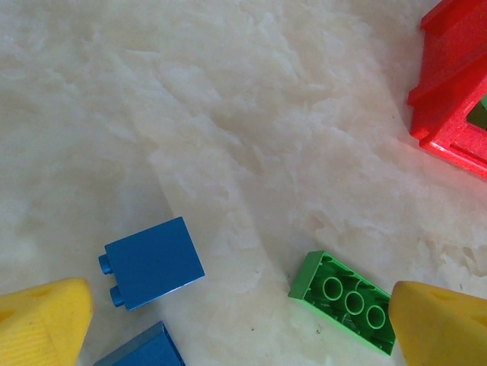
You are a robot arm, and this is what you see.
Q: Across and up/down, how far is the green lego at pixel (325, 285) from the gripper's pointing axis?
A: Right by 5.1 cm, down by 6.2 cm.
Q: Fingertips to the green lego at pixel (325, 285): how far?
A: 10.4 cm.
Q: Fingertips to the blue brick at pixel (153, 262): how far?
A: 6.2 cm.
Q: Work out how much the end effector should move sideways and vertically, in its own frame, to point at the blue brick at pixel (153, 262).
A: Left by 4.1 cm, down by 2.2 cm.
